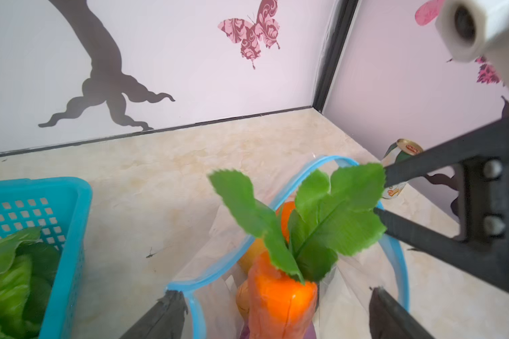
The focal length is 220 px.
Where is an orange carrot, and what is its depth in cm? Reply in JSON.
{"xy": [282, 301], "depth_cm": 9.6}
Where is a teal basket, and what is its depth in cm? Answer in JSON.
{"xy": [61, 202], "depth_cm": 26.5}
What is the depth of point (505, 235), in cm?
8.7
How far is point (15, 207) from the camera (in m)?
0.252
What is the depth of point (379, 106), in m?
0.649
